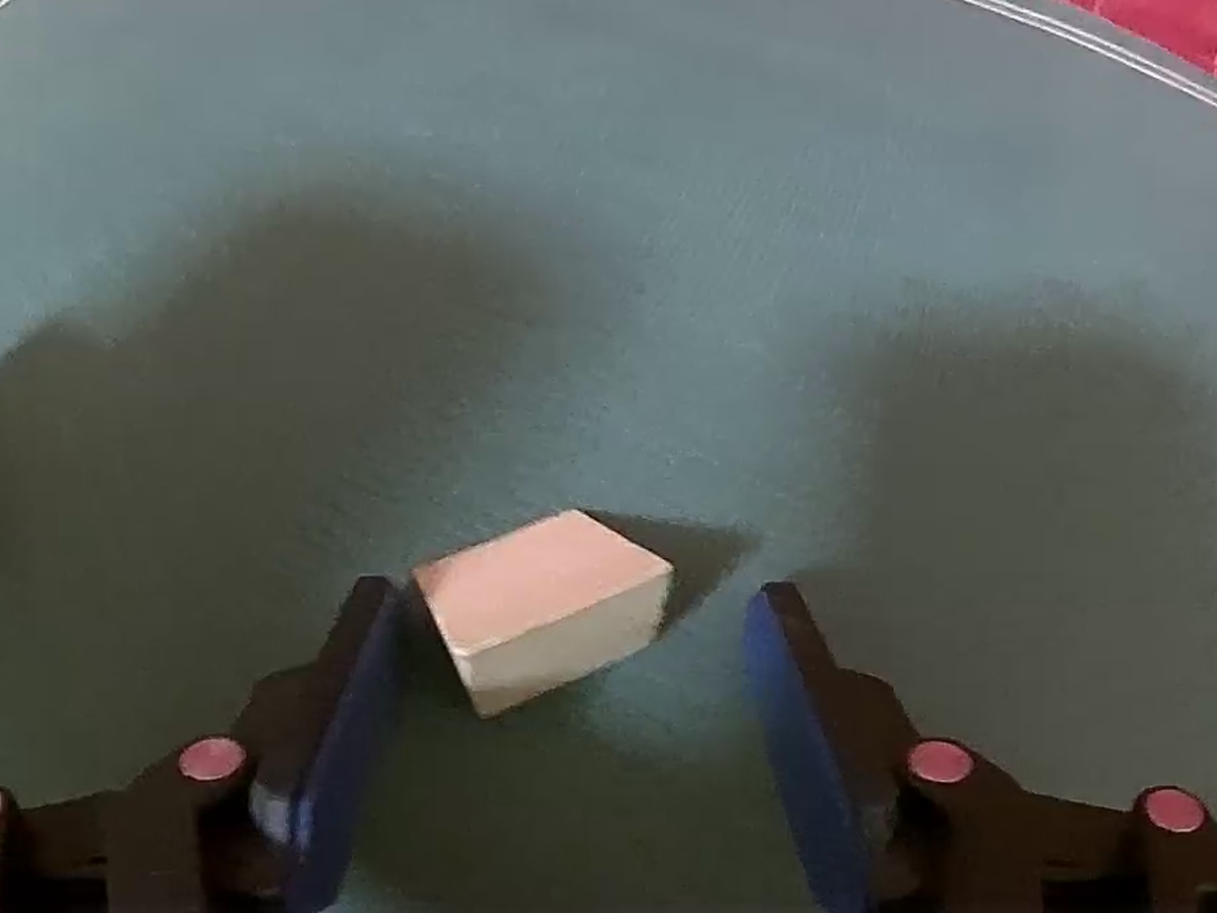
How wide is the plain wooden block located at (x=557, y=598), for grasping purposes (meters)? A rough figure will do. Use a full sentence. The plain wooden block located at (x=557, y=598) measures 0.03 meters across.
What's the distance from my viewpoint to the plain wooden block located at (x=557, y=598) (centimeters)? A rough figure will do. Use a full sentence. In camera coordinates, the plain wooden block located at (x=557, y=598) has a depth of 11 centimeters.
